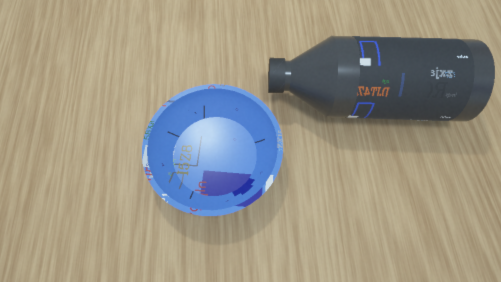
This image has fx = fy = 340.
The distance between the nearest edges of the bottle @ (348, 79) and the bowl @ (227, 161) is 1 cm.
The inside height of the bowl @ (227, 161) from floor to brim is 2 cm.
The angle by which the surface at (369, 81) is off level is 38°.
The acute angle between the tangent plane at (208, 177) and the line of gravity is 90°.
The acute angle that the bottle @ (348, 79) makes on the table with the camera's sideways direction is 2°.
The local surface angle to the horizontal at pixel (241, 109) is 53°.
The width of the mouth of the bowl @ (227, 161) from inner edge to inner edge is 10 cm.
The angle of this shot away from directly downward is 22°.
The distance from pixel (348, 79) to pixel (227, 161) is 12 cm.
